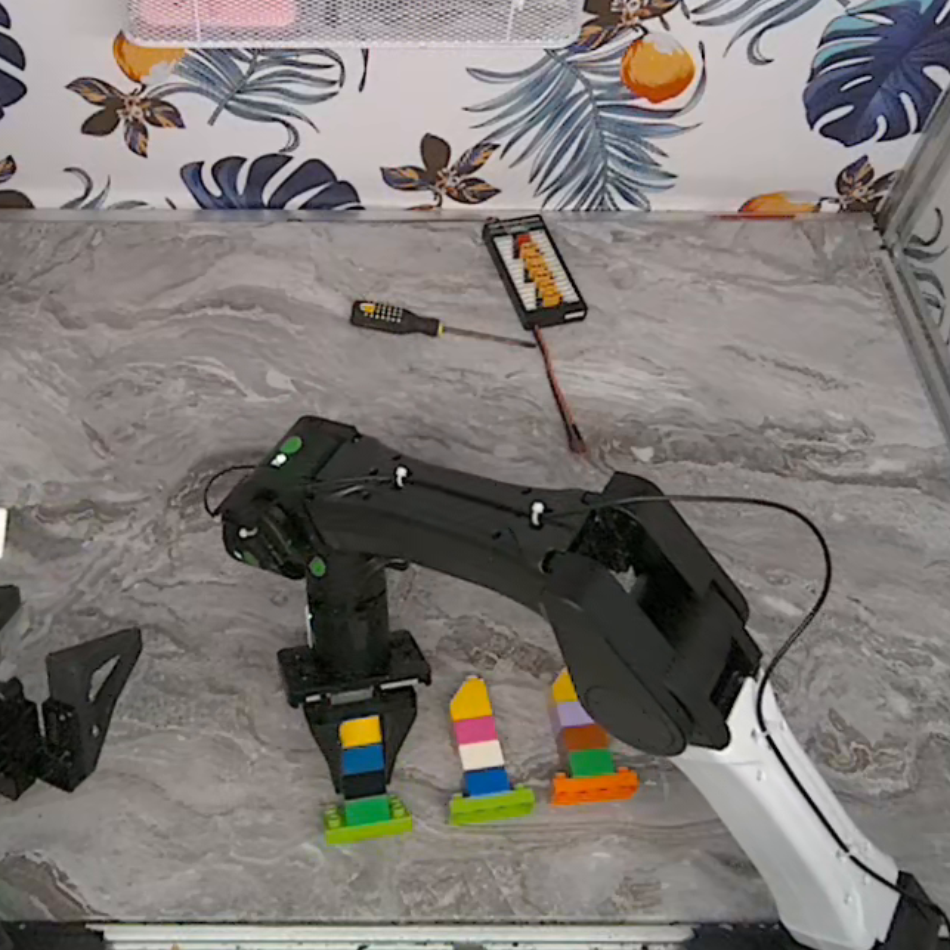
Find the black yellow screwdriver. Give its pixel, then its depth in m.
(364, 311), 1.117 m
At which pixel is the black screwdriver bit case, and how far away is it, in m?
(544, 288), 1.148 m
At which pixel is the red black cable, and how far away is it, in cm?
(547, 353), 111.1 cm
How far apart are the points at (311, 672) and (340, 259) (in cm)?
52.9
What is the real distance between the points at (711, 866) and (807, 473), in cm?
37.6
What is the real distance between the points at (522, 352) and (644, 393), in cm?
12.6
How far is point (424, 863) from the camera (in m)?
0.816
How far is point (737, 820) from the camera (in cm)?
62.7
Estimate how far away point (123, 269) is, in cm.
118.8
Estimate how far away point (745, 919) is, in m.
0.795
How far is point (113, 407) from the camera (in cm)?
107.4
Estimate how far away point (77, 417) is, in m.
1.069
